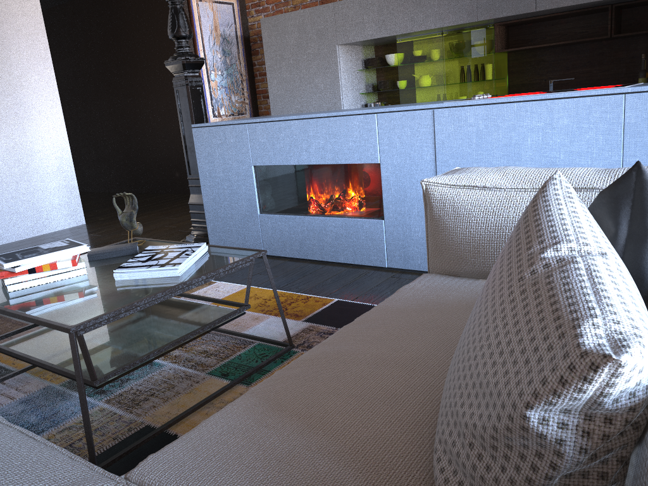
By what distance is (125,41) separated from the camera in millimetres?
6598

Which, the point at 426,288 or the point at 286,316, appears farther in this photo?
the point at 286,316

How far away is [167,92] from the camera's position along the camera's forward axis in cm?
641

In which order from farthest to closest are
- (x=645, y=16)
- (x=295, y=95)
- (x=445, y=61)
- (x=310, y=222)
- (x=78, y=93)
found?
1. (x=78, y=93)
2. (x=295, y=95)
3. (x=445, y=61)
4. (x=645, y=16)
5. (x=310, y=222)

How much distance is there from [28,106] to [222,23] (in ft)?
8.36

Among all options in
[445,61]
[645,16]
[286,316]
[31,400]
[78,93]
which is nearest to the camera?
[31,400]

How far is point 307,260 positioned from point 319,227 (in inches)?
9.6

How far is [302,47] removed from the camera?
5673mm

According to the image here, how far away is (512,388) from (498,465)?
0.10 meters

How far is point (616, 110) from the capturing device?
2.18 metres

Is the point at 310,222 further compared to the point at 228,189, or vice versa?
the point at 228,189

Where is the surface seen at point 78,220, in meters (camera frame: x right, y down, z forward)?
(-2.30, -0.25, 5.27)

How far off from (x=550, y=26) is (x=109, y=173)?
218 inches

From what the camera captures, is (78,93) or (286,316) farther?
(78,93)

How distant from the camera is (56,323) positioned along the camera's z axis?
146 centimetres

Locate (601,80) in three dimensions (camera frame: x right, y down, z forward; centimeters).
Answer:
(239, -143, 483)

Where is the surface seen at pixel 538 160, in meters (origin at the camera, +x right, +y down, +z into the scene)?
(0.92, -0.37, 2.40)

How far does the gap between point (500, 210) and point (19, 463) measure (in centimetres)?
123

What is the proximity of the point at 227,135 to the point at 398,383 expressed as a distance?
2.69 metres

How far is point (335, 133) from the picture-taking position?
2.97 metres

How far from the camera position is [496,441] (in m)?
0.58

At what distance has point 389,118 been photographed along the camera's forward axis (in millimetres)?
2765

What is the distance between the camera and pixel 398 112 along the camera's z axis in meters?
2.73
